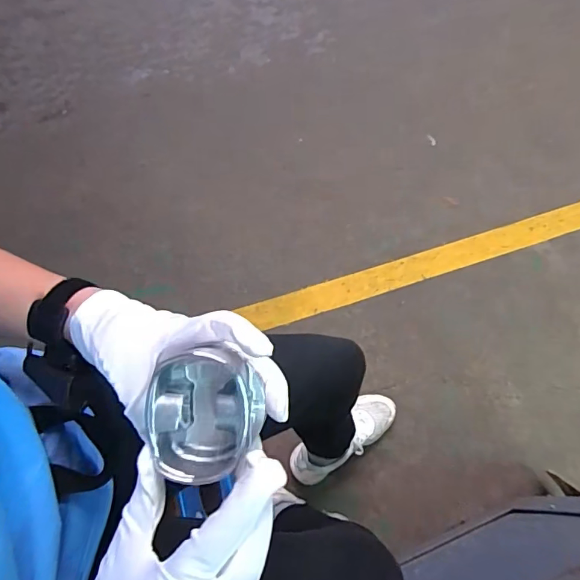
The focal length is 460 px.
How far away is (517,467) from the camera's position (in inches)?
39.64

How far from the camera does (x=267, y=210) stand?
128.0cm

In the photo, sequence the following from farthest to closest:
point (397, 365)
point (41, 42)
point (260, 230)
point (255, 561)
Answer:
point (41, 42), point (260, 230), point (397, 365), point (255, 561)

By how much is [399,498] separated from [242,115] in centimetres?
118.4

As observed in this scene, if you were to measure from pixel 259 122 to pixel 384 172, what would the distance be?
429 millimetres

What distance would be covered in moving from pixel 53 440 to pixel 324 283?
0.844m

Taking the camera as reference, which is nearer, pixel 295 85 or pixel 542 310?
pixel 542 310

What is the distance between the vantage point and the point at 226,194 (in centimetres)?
131.3

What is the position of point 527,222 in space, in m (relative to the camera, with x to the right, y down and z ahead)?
(0.648, -0.183, 1.252)

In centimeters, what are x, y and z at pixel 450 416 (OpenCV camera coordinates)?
(37.4, 29.4, 107.0)

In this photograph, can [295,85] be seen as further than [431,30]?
No

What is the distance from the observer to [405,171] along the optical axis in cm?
135.7

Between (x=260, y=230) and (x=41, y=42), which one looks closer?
(x=260, y=230)

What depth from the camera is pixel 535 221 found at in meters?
1.254

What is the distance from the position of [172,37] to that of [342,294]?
1.234m

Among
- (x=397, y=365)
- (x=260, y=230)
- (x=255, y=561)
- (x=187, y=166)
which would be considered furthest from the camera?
(x=187, y=166)

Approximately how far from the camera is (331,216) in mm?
1285

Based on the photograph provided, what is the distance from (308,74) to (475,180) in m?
0.652

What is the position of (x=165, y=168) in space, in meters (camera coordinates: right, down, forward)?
(-0.377, -0.368, 1.387)

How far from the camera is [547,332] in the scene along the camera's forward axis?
1.138 meters

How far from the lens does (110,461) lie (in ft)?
1.446

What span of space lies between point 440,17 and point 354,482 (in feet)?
5.610

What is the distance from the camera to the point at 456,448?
104.5 cm
